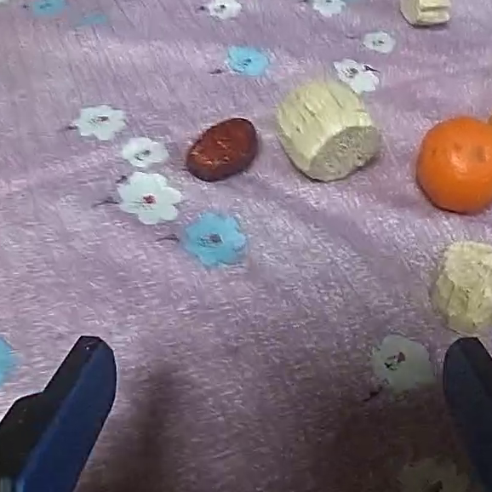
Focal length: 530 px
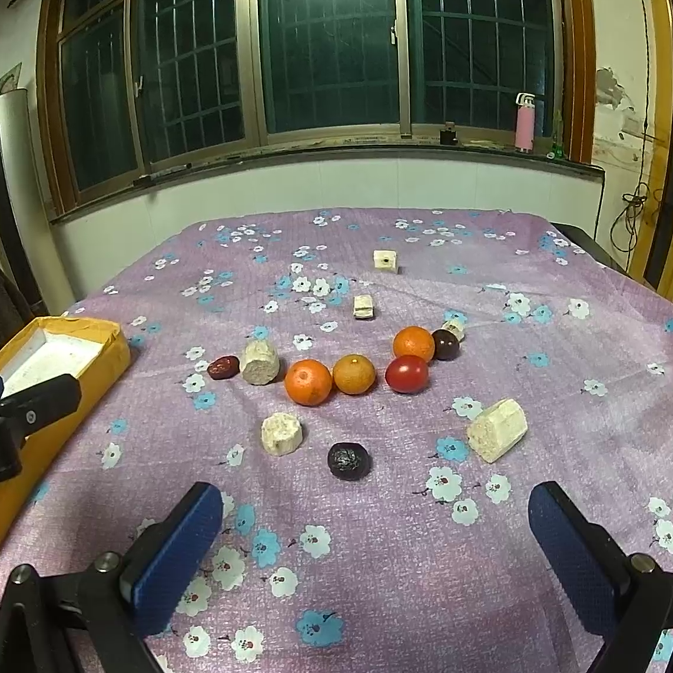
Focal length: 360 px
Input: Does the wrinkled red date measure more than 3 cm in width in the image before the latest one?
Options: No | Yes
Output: No
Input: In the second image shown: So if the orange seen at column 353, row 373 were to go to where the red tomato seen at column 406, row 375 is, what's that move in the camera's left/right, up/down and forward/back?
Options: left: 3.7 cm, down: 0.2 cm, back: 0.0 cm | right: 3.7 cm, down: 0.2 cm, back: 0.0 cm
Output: right: 3.7 cm, down: 0.2 cm, back: 0.0 cm
